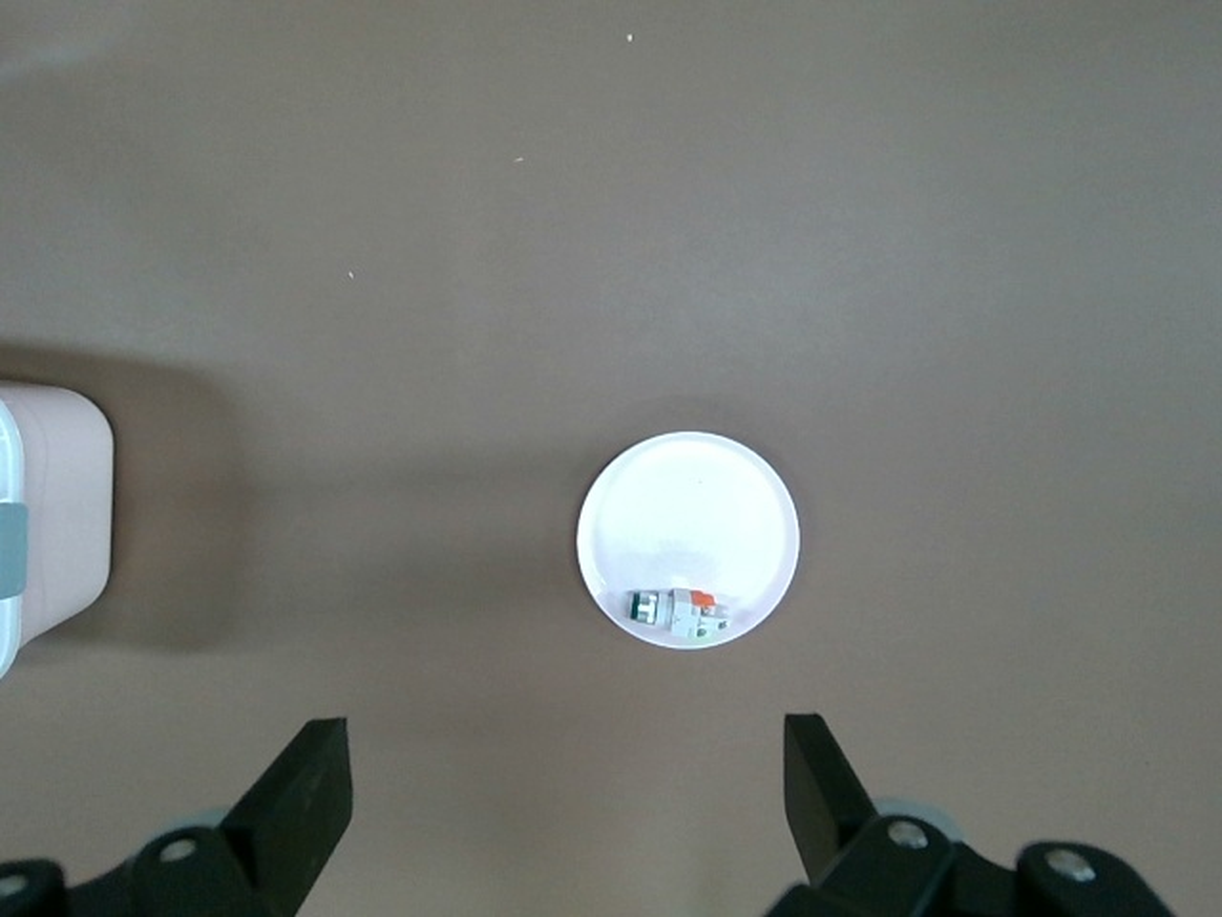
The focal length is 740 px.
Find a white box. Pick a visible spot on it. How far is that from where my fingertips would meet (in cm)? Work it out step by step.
Where the fingertips would meet: pixel (566, 730), depth ≈ 16.4 cm
White box: pixel (58, 440), depth ≈ 54.6 cm
Forward = object depth - fingertip depth = 54.6 - 16.4 = 38.2 cm
Right of the fingertips ≈ -40.4 cm
Down from the fingertips ≈ -7.6 cm
Total distance = sqrt(forward^2 + right^2 + down^2) = sqrt(38.2^2 + (-40.4)^2 + (-7.6)^2) = 56.1 cm
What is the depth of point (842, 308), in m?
0.607
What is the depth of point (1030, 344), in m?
0.608
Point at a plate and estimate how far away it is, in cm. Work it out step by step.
Location: (690, 511)
Edges: (577, 540), (799, 540)
Size in pixels = 799 - 577 = 222 px
Actual size ≈ 18.6 cm
Distance = focal length * actual size / size in pixels = 740 * 18.6 / 222 = 62.0 cm
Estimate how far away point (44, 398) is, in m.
0.560
